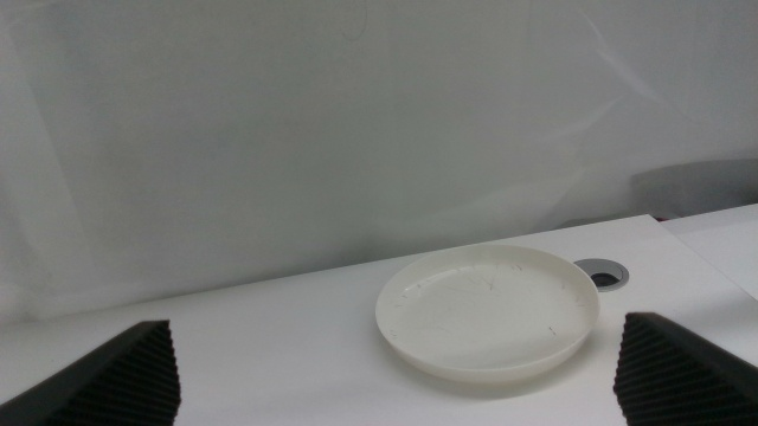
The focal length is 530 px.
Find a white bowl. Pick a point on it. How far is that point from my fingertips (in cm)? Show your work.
Where the fingertips would meet: at (404, 360), depth ≈ 11.9 cm
White bowl: at (488, 308), depth ≈ 46.0 cm
Ahead = object depth - fingertip depth = 46.0 - 11.9 = 34.1 cm
Right of the fingertips ≈ 9.3 cm
Down from the fingertips ≈ 4.7 cm
Distance = √(ahead² + right² + down²) = √(34.1² + 9.3² + 4.7²) = 35.7 cm
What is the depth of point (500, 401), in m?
0.367
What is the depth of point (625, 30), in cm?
54.9
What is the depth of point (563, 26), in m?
0.536
